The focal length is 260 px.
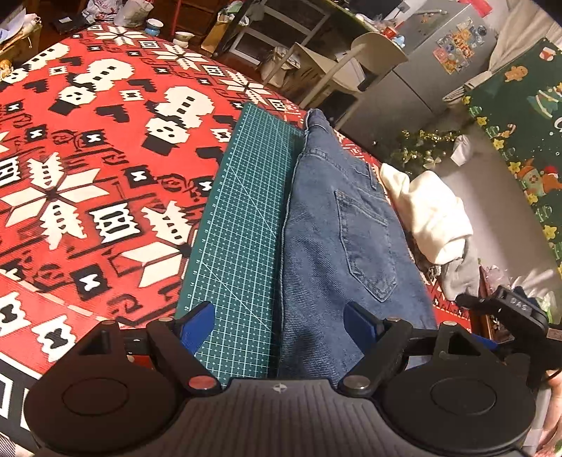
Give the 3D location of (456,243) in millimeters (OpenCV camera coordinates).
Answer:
(328, -3, 408)

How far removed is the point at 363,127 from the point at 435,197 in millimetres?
1496

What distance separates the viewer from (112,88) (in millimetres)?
223

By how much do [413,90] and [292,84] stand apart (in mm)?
815

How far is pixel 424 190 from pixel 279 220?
31.7cm

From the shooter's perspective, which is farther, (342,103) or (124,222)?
(342,103)

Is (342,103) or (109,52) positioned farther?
(342,103)

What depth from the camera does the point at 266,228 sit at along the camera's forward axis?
26.0cm

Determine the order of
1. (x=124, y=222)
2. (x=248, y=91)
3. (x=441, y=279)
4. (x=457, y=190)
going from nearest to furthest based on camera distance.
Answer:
(x=124, y=222) → (x=248, y=91) → (x=441, y=279) → (x=457, y=190)

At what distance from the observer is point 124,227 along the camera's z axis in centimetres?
18.0

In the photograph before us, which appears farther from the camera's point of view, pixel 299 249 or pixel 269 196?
pixel 269 196

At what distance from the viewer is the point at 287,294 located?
8.26 inches

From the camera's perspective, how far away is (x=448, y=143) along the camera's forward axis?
4.268 feet

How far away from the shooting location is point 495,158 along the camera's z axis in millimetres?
1026

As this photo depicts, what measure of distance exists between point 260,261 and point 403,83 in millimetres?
1717

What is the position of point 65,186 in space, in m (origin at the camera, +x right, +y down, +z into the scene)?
(-0.177, -0.048, 0.158)

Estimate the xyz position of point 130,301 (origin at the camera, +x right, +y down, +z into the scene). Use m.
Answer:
(-0.106, 0.040, 0.160)

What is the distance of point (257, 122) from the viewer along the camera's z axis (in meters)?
0.343

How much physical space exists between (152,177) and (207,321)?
154 millimetres

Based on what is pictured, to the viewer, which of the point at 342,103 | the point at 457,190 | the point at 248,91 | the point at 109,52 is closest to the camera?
the point at 109,52

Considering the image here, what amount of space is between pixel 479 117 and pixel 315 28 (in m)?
1.236

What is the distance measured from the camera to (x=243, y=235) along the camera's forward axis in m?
0.241

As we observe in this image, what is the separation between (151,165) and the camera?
21.8 centimetres
